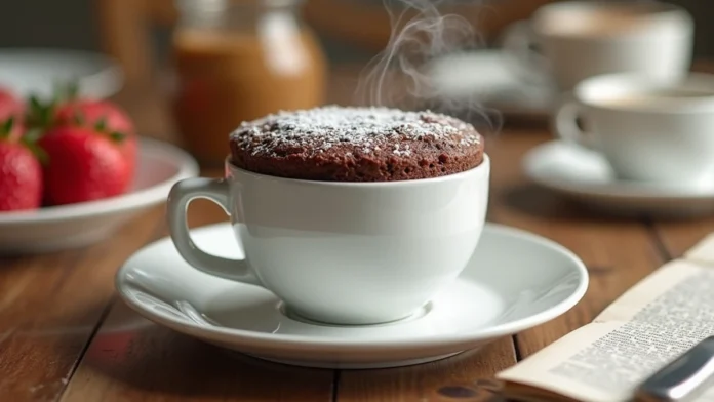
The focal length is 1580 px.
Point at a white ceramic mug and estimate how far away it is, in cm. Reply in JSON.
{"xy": [341, 239], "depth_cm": 52.9}
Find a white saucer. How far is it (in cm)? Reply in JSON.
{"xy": [428, 334], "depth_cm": 53.9}
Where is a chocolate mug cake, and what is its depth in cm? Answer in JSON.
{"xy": [357, 145], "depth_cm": 52.9}
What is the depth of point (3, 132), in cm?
67.4
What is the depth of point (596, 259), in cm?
66.1
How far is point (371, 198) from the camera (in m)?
0.525
